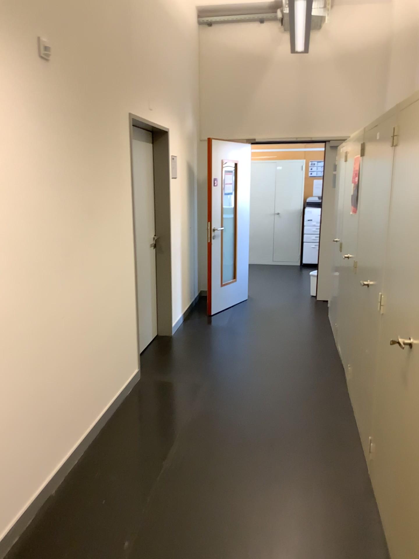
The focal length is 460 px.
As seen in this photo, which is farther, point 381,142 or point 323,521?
point 381,142

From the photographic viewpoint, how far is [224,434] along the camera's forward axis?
2881 mm

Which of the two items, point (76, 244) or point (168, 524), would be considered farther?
point (76, 244)

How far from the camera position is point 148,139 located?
4.28 m

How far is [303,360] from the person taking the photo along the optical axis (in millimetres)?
4035

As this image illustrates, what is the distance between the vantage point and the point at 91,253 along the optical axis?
278 centimetres

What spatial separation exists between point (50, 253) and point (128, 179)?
130cm

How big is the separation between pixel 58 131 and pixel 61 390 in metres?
1.34

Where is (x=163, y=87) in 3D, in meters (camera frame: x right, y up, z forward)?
(-0.41, 1.68, 4.19)

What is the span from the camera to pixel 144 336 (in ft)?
14.6

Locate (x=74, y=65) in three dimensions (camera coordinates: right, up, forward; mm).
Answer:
(-710, 1097, 2447)

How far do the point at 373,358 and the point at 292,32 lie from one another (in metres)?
3.04

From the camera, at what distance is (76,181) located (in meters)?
2.53

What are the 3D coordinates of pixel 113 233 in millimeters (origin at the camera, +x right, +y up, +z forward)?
(-646, 269, 3145)

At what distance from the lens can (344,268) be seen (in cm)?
383

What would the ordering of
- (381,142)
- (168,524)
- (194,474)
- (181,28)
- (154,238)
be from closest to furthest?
(168,524)
(381,142)
(194,474)
(154,238)
(181,28)

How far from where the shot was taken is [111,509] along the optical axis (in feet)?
7.34

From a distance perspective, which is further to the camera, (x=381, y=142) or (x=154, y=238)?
(x=154, y=238)

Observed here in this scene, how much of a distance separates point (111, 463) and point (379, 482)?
56.0 inches

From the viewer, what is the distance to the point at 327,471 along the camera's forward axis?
8.25 feet

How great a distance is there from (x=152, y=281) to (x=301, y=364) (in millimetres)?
1622

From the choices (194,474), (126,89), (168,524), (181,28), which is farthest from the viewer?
(181,28)

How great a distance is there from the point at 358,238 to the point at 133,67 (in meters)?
2.02
